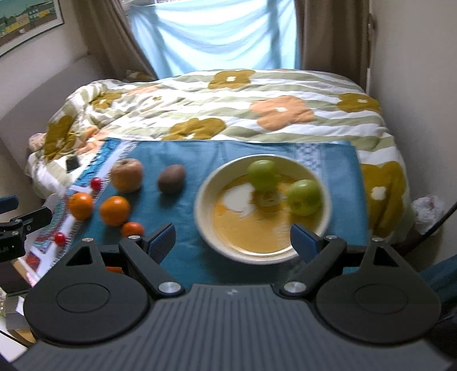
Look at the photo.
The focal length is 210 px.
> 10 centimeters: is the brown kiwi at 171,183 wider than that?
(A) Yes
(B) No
B
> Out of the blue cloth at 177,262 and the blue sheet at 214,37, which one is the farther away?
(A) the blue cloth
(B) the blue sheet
B
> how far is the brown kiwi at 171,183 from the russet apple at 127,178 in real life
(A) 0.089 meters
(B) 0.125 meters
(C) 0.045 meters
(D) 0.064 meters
A
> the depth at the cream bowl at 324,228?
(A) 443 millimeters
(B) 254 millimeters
B
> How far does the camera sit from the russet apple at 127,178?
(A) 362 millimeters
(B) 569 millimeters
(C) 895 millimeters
A
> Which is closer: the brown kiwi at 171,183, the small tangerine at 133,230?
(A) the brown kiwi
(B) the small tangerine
B
